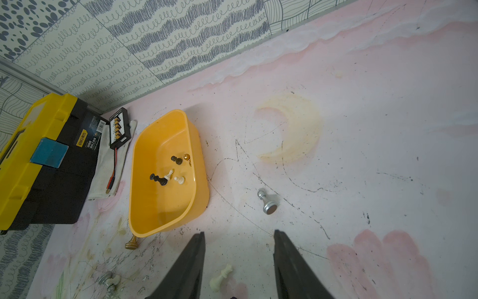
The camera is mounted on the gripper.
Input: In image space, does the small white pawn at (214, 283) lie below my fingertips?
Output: Yes.
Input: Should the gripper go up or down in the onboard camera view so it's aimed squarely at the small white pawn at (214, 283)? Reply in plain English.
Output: I'd say down.
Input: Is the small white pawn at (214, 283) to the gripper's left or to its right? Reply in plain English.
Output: I'd say left.
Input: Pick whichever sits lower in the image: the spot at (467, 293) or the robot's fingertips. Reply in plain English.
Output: The spot at (467, 293) is lower in the image.
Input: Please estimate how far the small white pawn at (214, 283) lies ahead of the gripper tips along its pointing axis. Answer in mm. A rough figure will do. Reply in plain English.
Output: It's 85 mm.
